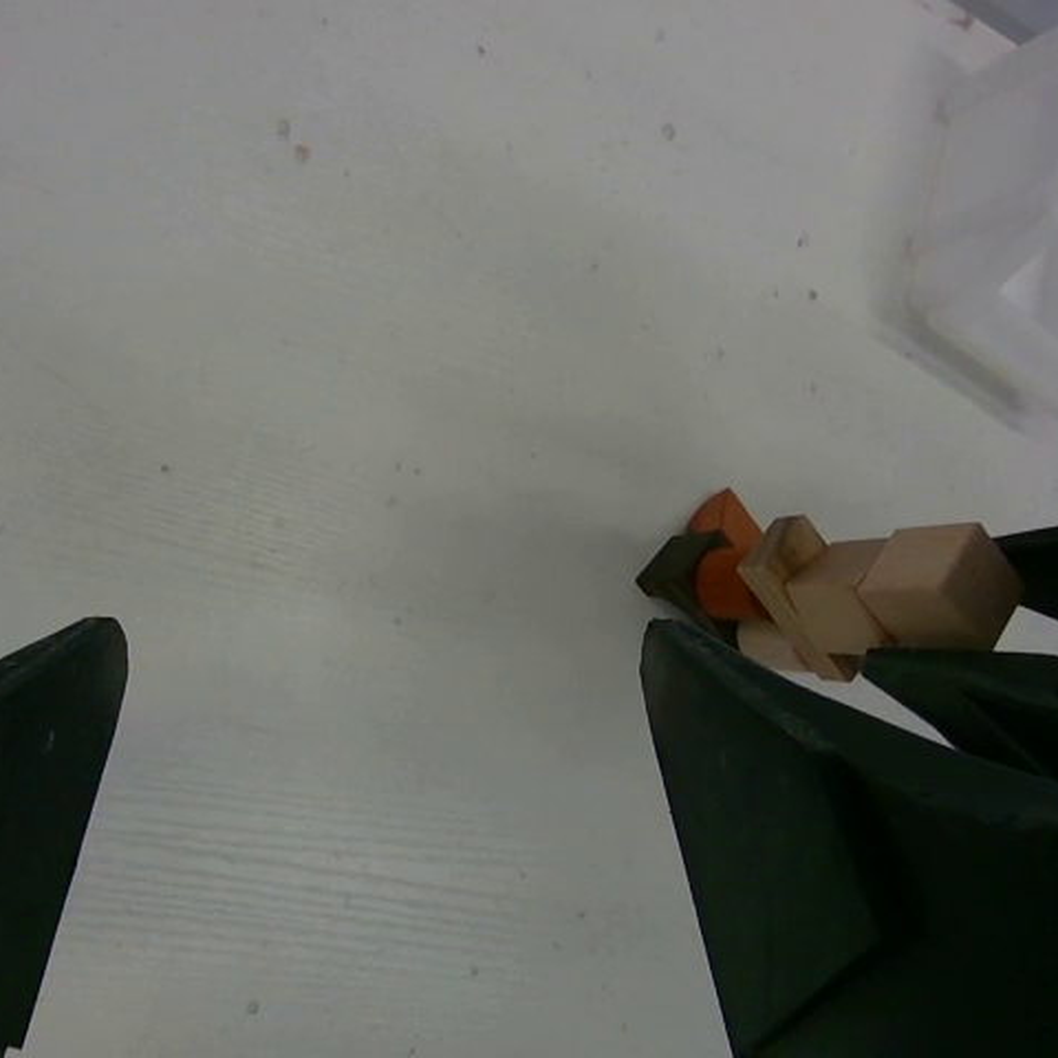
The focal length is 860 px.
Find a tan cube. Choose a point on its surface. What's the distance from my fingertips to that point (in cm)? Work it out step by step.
Where the fingertips would meet: at (374, 678), depth: about 14.8 cm
Tan cube: at (940, 585), depth: about 26.2 cm
Forward = object depth - fingertip depth = 26.2 - 14.8 = 11.4 cm
Right of the fingertips: about 16.8 cm
Down from the fingertips: about -0.9 cm
Total distance = sqrt(forward^2 + right^2 + down^2) = sqrt(11.4^2 + 16.8^2 + (-0.9)^2) = 20.3 cm
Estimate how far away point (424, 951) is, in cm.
32.2
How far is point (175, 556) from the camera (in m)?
0.298
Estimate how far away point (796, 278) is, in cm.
42.8
